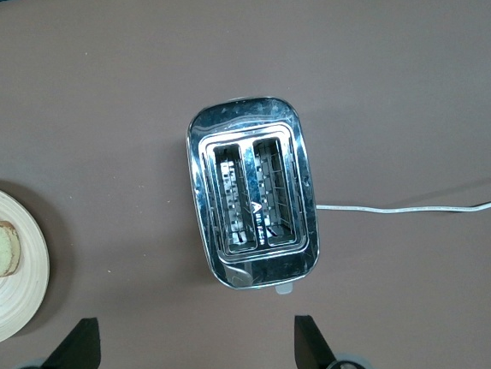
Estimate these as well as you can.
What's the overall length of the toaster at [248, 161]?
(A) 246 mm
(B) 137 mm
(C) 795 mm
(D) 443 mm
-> A
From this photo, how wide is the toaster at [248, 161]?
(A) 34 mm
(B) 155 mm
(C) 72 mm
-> B
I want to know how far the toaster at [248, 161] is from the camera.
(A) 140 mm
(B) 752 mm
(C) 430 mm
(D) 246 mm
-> C
